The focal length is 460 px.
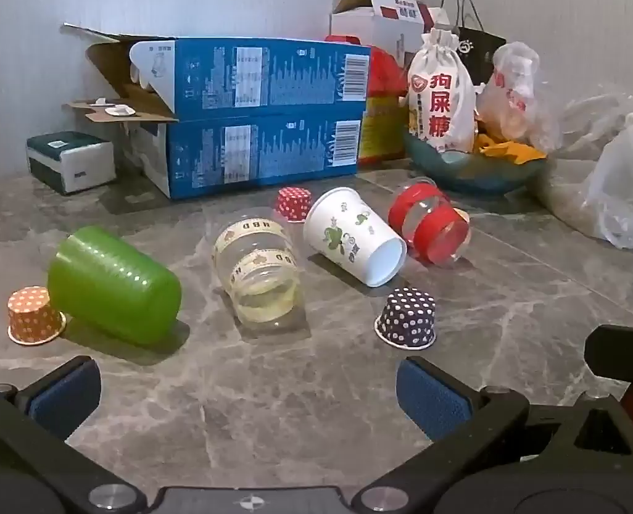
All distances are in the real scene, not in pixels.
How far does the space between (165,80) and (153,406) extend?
1.213 feet

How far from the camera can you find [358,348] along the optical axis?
0.333 metres

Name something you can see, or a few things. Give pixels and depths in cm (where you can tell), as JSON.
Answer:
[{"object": "white paper cup", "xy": [353, 236], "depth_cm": 39.7}, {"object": "taped band", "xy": [260, 277]}, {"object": "green plastic cup", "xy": [113, 284], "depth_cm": 28.4}, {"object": "upside-down purple dotted paper cup", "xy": [406, 318], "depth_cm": 33.2}, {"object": "snack bowl", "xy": [476, 169], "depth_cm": 61.4}, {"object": "red-banded clear cup", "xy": [430, 222]}]

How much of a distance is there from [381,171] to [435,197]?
0.289m

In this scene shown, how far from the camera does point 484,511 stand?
56 millimetres

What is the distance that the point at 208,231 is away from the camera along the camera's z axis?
0.486m

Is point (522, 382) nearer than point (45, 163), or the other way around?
point (522, 382)

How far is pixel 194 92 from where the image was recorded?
49.9 cm

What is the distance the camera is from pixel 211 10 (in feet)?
2.326

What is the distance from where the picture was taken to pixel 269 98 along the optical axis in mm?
567

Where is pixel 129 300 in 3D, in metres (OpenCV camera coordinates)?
(-0.121, 0.029, 0.283)

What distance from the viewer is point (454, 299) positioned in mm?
406

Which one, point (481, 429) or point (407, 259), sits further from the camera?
point (407, 259)

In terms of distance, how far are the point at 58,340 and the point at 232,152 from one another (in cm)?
34.7

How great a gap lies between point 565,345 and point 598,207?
0.981ft

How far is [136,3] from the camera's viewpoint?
622 millimetres

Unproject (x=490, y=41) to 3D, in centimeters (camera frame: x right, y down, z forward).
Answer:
(42.8, -50.2, 95.4)

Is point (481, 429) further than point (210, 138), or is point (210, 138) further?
point (210, 138)
